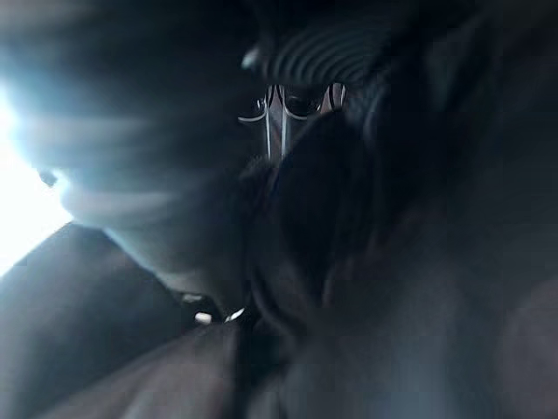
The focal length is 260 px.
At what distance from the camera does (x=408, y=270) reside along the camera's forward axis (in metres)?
0.077

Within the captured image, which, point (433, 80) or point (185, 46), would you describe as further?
point (433, 80)

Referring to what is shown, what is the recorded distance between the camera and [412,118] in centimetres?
9.0

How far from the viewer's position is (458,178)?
80mm

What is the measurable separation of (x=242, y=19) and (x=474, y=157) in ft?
0.233

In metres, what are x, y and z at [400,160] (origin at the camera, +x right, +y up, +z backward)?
(0.040, 0.016, -0.090)

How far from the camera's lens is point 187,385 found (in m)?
0.070

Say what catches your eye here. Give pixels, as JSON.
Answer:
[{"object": "black cloth", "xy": [393, 306]}]

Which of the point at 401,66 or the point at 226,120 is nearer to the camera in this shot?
the point at 226,120

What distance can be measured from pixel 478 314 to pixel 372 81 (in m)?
0.077

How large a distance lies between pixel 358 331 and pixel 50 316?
0.112 m

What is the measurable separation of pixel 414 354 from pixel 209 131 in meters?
0.084

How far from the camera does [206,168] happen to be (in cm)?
6.7

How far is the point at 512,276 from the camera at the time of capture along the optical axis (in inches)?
2.39

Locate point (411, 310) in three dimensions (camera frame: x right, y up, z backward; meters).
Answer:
(0.038, -0.029, -0.076)

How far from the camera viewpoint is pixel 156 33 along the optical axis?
45 millimetres

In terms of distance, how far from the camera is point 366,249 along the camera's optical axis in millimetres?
86
